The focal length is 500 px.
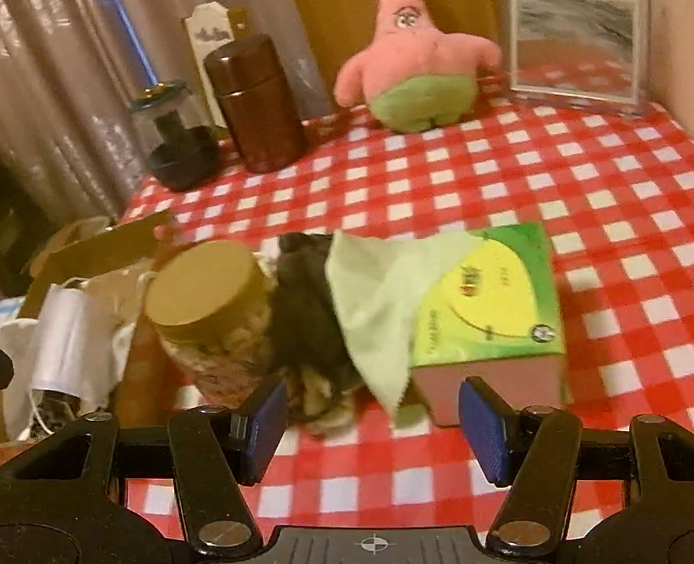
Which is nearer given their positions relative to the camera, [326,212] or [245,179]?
[326,212]

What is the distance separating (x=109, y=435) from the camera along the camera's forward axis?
8.2 centimetres

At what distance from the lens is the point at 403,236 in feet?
1.785

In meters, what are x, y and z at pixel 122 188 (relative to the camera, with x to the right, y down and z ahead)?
(-0.966, -0.394, 2.017)

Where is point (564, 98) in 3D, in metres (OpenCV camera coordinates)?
(0.297, -0.252, 0.623)

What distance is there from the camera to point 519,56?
638 millimetres

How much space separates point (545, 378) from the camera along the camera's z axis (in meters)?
0.300

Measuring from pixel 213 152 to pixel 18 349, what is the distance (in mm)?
449

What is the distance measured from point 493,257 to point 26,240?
2.434m

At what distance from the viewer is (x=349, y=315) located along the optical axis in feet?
1.305

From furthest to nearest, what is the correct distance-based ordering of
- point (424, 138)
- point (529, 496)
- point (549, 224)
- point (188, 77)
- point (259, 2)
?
point (188, 77), point (259, 2), point (424, 138), point (549, 224), point (529, 496)

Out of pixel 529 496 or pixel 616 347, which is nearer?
pixel 529 496

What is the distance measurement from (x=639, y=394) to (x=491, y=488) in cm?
12.8

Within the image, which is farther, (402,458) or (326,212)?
(326,212)

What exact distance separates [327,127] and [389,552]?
2.633 feet

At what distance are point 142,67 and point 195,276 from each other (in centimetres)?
161.9

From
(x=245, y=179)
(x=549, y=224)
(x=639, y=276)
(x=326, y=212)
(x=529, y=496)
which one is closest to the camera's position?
(x=529, y=496)

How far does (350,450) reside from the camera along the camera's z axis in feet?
1.227

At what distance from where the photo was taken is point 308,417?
394mm

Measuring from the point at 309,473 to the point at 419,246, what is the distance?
0.196 metres

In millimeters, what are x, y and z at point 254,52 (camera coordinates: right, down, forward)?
(-132, -318, 654)

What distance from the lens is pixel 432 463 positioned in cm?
34.4

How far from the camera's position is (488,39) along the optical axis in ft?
2.394
